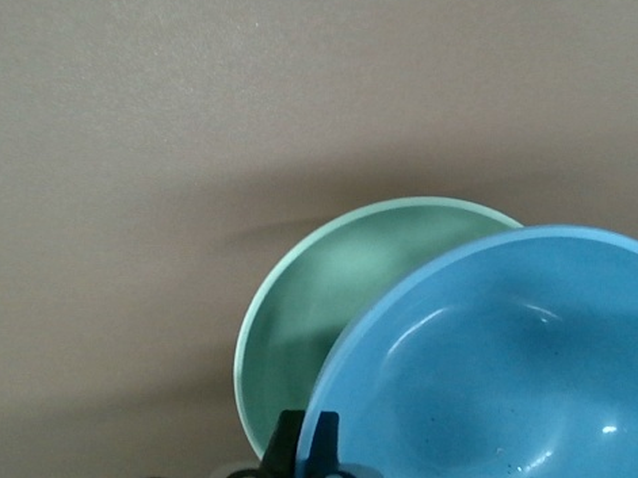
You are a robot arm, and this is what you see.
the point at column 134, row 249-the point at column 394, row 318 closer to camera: The point at column 394, row 318.
